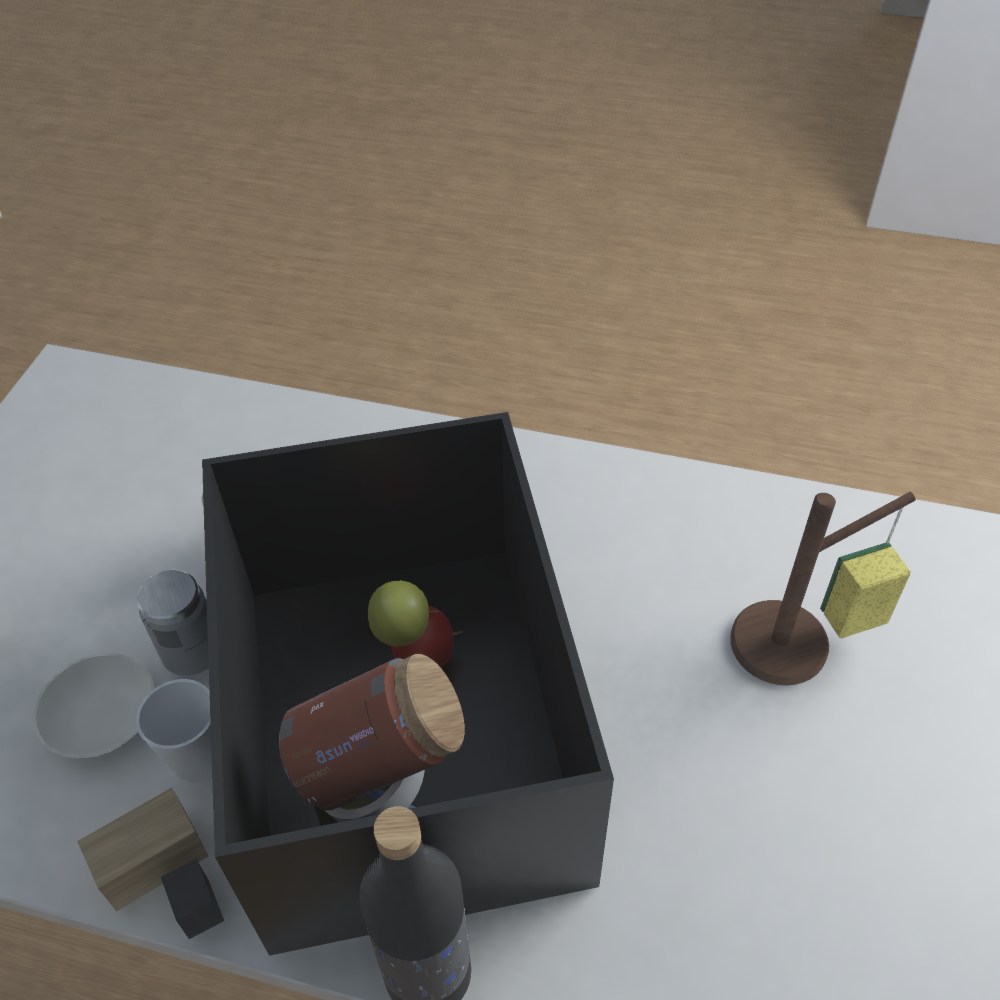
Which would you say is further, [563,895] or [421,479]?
[421,479]

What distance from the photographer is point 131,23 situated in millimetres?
3744

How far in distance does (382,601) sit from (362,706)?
0.213 metres

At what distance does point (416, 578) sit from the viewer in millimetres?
1222

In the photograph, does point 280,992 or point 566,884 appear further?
point 280,992

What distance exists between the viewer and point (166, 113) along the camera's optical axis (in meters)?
3.365

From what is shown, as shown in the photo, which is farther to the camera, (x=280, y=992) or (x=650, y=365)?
(x=650, y=365)

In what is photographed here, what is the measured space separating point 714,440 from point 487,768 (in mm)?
1504

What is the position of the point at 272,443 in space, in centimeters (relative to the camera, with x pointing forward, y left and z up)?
(136.4, 28.4, 7.0)

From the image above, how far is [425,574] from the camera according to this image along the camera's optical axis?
4.021 feet

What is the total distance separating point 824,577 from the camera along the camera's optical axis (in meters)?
1.217

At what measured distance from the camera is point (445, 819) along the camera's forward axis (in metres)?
0.825

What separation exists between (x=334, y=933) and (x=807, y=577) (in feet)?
1.785

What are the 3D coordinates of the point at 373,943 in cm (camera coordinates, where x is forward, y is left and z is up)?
(83.0, 9.6, -33.6)

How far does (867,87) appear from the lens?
3387 mm

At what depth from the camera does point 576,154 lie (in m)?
3.179

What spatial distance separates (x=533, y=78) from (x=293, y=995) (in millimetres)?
2776
